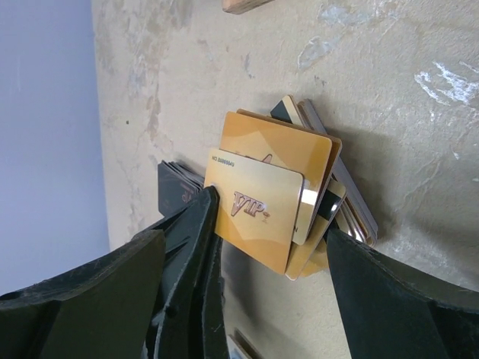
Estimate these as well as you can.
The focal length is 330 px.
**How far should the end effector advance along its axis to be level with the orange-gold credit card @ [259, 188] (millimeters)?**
42mm.

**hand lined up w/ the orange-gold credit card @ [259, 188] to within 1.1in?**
Yes.

